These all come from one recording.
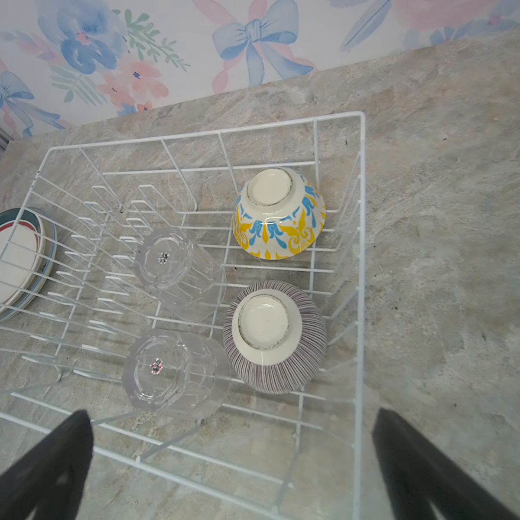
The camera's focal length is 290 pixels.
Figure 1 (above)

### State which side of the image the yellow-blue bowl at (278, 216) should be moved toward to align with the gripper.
left

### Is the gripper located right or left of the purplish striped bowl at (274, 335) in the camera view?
left

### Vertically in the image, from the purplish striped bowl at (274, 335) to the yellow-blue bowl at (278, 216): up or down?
up

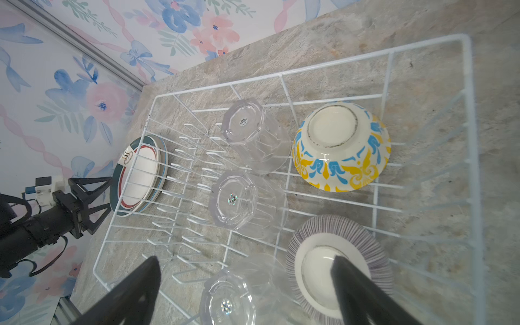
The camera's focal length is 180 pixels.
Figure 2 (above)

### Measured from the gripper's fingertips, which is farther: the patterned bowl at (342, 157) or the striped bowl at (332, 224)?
the patterned bowl

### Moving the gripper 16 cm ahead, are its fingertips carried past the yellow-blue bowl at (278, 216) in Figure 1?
nope

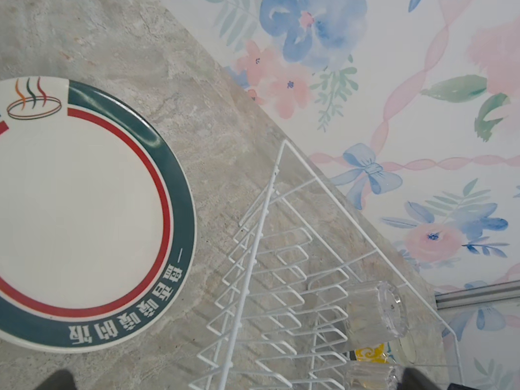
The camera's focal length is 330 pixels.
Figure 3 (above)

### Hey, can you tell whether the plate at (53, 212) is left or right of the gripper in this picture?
left

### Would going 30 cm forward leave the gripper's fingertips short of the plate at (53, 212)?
nope

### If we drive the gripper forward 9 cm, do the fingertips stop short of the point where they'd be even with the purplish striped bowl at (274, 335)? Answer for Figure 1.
yep

